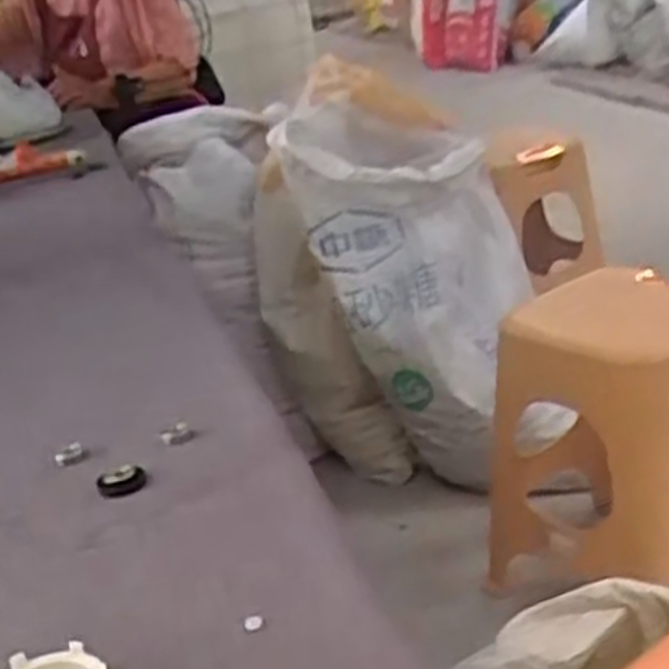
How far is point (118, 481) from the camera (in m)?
0.710
